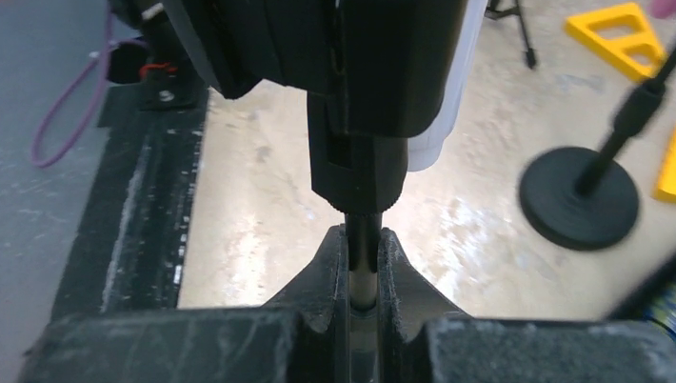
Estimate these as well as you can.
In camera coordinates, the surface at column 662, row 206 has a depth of 365 millimetres.
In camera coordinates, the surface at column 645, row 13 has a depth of 498 millimetres.
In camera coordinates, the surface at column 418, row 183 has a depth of 413 millimetres.
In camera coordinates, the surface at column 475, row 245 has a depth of 372 millimetres.
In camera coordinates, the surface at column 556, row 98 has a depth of 446 millimetres.
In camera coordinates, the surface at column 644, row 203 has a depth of 369 millimetres.
